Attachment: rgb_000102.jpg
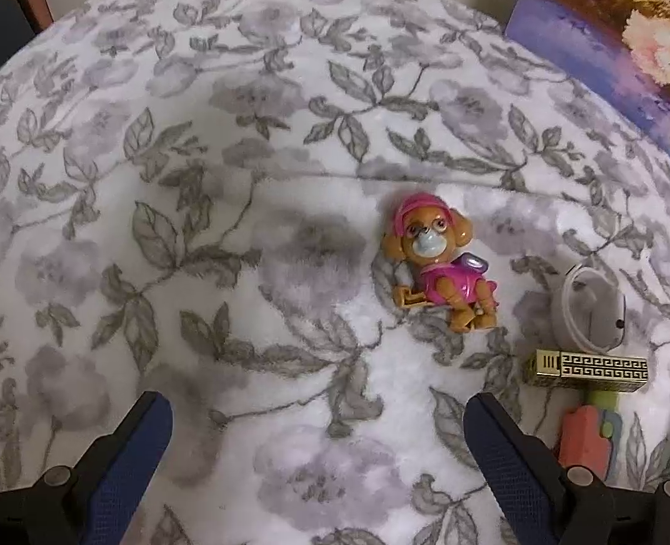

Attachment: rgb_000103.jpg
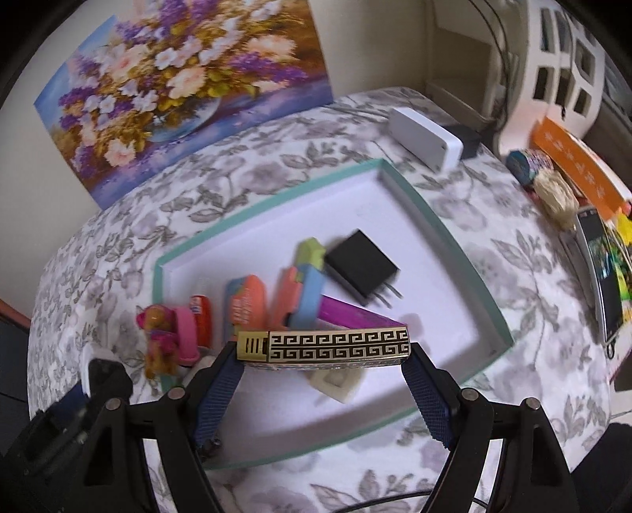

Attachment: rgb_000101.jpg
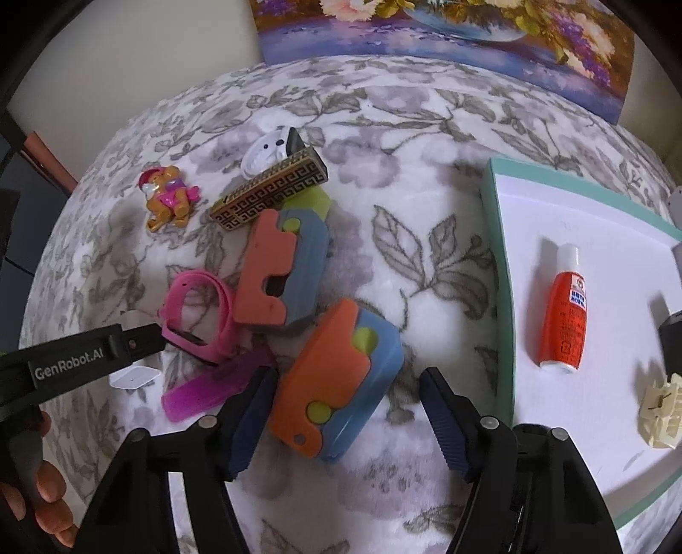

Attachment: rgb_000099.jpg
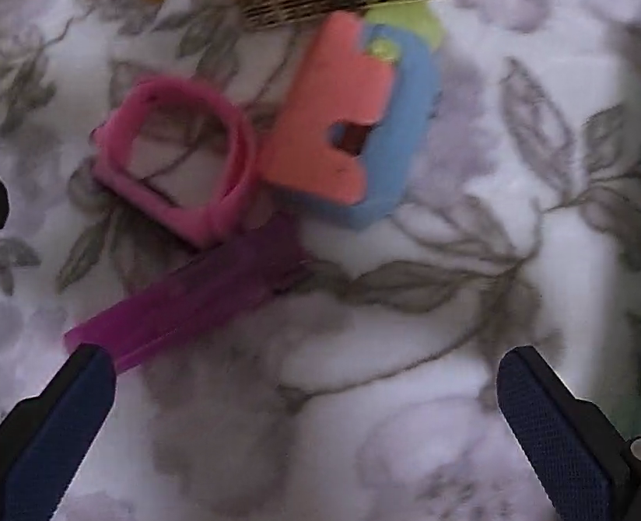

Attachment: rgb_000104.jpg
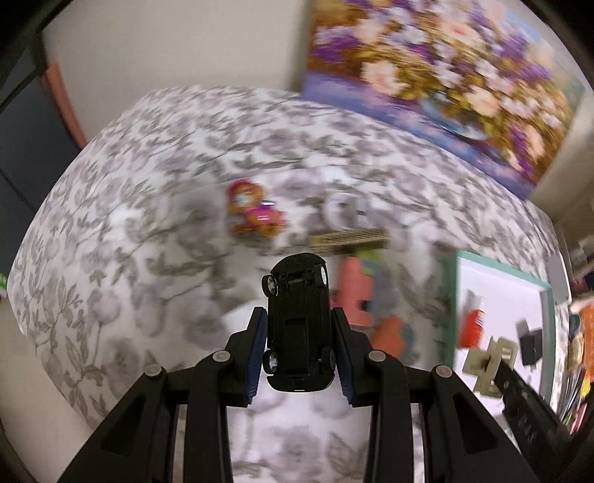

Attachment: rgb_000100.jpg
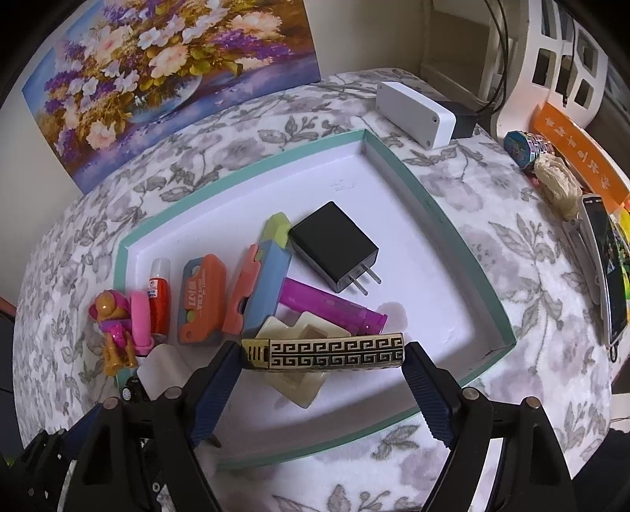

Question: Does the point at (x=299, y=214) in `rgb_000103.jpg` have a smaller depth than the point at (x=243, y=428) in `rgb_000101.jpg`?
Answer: No

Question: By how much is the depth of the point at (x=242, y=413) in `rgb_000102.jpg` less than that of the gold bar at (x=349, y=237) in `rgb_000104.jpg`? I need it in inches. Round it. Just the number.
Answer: 2

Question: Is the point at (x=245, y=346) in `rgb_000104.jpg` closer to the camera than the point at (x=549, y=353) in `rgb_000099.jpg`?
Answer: Yes

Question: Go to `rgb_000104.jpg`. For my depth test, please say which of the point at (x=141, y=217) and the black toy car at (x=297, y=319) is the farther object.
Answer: point at (x=141, y=217)

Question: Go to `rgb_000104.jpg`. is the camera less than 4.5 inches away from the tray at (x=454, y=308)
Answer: No

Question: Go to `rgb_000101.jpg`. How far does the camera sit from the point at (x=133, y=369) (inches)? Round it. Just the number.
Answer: 4

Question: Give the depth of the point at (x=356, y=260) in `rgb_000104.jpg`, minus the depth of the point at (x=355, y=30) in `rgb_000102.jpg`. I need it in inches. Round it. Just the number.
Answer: -3

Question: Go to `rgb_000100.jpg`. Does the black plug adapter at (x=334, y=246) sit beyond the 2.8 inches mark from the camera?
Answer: Yes

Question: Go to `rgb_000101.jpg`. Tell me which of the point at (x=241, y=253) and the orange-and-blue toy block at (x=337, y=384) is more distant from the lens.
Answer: point at (x=241, y=253)

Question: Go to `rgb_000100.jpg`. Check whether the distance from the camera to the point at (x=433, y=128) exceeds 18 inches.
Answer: No

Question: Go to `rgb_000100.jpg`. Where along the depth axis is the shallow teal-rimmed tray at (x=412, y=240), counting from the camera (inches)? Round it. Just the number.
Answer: 7

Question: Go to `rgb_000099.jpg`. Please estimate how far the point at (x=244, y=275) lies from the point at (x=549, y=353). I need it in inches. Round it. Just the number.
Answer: 4

